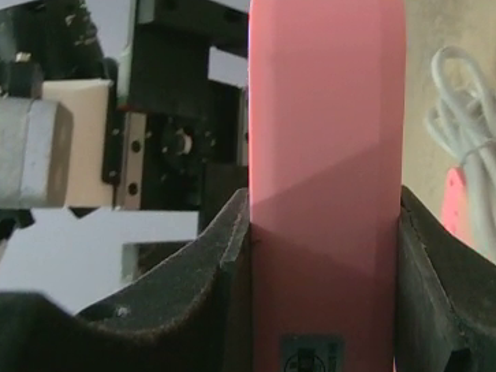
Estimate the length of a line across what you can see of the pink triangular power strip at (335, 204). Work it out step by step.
True size ≈ 2.9 cm
Opposite edges: (249, 203), (399, 205)
Size in pixels = √((399 - 249)² + (205 - 203)²) = 150 px
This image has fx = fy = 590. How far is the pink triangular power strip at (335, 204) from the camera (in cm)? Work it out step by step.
Distance = focal length · true size / size in pixels = 590 · 2.9 / 150 = 11.4 cm
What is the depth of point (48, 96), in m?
0.26
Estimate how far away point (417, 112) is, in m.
0.56
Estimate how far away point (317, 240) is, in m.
0.12
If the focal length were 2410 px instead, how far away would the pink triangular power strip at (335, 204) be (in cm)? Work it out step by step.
Distance = focal length · true size / size in pixels = 2410 · 2.9 / 150 = 46.6 cm
